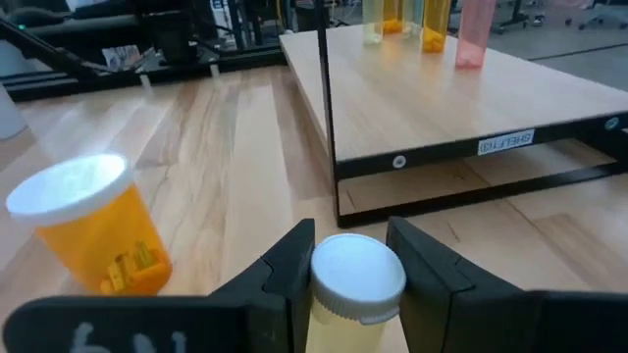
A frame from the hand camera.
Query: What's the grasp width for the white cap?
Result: 2.4 centimetres.
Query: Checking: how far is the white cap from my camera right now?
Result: 8.2 centimetres.
